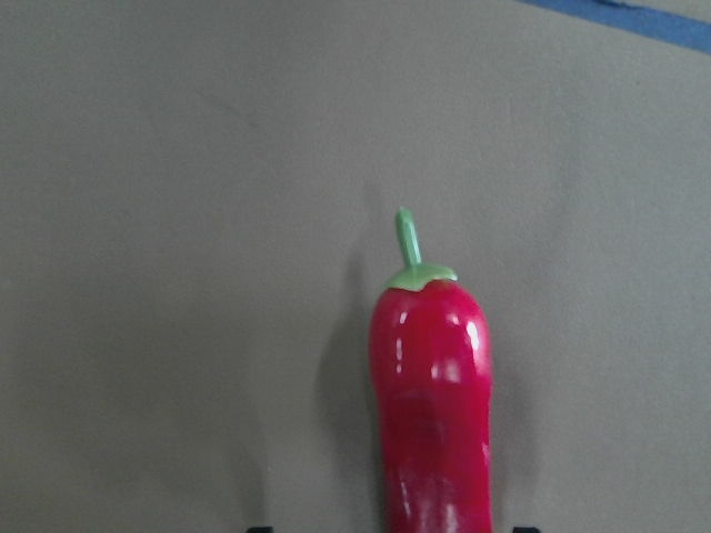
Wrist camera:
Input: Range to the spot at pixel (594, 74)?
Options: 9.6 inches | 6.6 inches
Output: 6.6 inches
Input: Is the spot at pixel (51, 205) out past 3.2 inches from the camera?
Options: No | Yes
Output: Yes
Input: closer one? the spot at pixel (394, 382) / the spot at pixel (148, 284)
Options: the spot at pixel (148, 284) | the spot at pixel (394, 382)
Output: the spot at pixel (394, 382)
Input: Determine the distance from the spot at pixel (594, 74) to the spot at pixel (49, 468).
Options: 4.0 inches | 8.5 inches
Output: 8.5 inches
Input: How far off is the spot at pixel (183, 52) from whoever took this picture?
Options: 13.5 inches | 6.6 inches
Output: 6.6 inches
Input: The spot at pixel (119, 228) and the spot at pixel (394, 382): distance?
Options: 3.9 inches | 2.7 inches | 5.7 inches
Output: 3.9 inches
